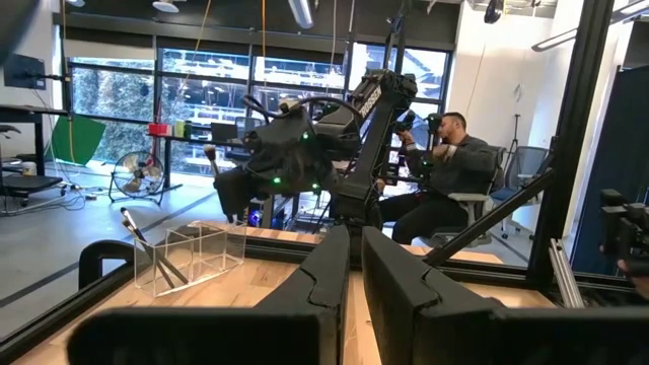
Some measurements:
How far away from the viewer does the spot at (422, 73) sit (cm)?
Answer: 404.7 centimetres
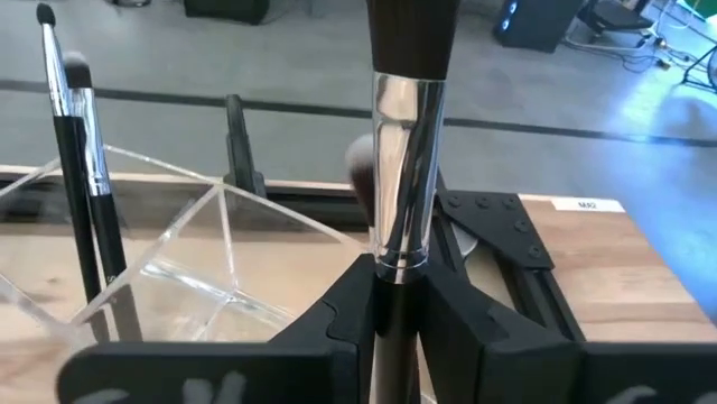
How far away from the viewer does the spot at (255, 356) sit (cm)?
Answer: 3.5 centimetres
